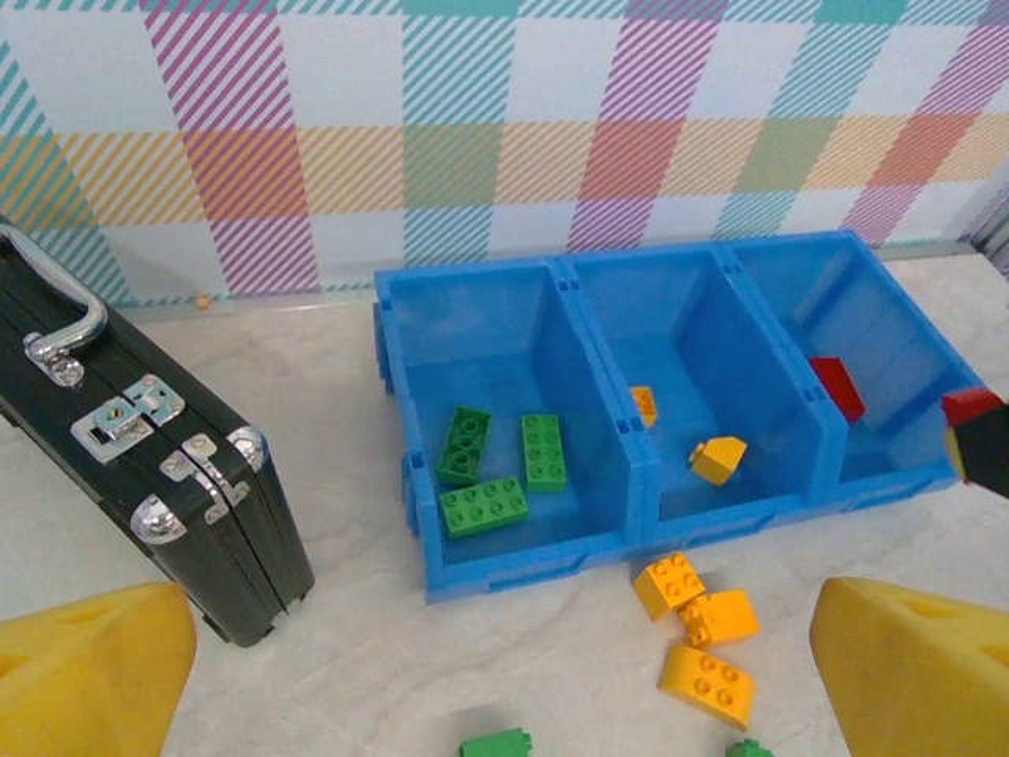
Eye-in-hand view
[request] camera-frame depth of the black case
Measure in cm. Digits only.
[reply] 26.0
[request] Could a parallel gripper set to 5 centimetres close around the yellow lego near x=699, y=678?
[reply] Yes
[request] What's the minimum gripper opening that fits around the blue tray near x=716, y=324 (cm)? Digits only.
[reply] 24.7
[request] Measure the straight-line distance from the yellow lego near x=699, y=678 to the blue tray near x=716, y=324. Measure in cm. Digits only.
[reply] 29.2
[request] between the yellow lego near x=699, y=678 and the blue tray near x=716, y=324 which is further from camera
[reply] blue tray
